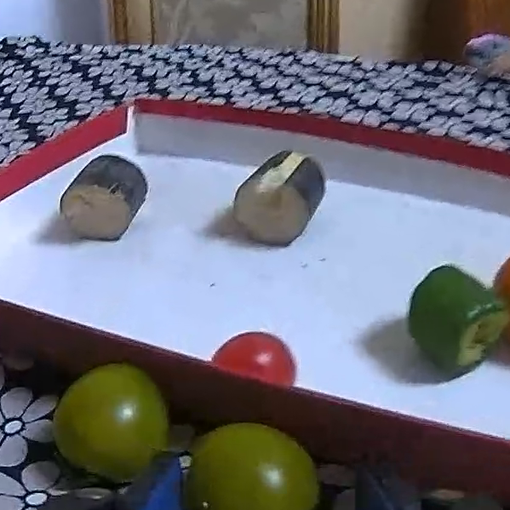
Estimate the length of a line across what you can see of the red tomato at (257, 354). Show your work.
Real size ≈ 2.3 cm
Opposite edges: (222, 345), (294, 365)
Apparent size = √((294 - 222)² + (365 - 345)²) = 75 px
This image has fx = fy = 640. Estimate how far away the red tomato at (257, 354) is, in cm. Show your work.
Depth = focal length · real size / apparent size = 640 · 2.3 / 75 = 19.6 cm
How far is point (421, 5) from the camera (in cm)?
118.5
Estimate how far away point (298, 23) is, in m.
1.075
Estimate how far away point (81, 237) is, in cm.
29.9
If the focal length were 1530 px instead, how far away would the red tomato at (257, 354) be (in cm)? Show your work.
Depth = focal length · real size / apparent size = 1530 · 2.3 / 75 = 46.9 cm
